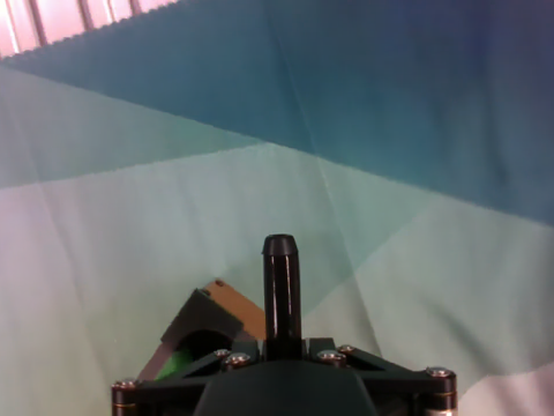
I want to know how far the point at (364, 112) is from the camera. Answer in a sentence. The camera is 39.6 cm from the point at (364, 112).
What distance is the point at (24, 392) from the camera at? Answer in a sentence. It's 42.5 cm away.
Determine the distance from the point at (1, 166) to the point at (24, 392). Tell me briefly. 18.2 cm
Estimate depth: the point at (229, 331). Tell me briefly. Looks like 33.4 cm.
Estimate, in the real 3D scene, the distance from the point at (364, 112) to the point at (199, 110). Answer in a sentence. That's roughly 12.8 cm.
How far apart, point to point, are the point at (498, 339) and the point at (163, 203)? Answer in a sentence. They're about 27.6 cm apart.
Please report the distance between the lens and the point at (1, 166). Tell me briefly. Close to 42.4 cm.
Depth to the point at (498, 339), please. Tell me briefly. Roughly 38.8 cm.
